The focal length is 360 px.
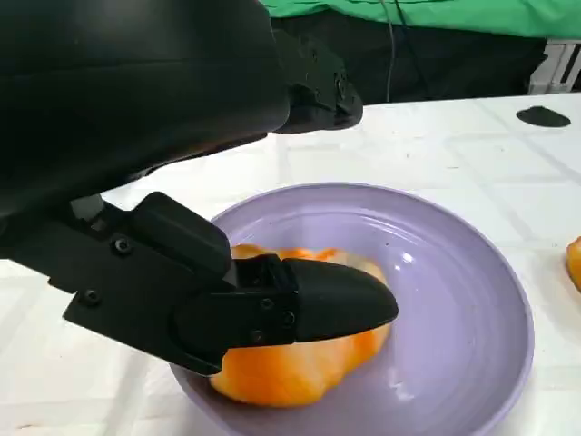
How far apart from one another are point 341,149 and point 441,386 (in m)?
0.27

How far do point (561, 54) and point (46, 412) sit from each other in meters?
0.88

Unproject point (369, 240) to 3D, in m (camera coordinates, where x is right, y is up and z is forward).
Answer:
(0.054, -0.015, 0.262)

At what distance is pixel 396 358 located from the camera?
18.9 cm

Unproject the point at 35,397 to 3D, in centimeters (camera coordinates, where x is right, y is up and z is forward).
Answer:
(-13.3, -9.2, 18.2)

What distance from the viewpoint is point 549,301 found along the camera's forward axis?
218 millimetres

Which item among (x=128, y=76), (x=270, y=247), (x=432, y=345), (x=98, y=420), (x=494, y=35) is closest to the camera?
(x=128, y=76)

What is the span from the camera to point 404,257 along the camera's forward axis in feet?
0.81

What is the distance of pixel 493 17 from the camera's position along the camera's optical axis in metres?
0.61

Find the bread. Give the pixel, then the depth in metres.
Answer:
[300, 368], 0.145 metres

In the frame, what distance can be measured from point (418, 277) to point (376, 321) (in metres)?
0.13

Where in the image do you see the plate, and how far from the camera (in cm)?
(454, 301), 21.5 cm

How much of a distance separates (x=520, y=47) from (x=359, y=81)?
0.30 m

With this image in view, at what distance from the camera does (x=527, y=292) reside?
8.83 inches

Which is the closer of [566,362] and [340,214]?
[566,362]

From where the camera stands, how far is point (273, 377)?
0.14m

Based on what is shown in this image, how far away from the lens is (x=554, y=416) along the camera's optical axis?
16.5 cm

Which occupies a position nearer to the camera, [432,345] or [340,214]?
[432,345]

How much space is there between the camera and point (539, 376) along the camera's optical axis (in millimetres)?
180
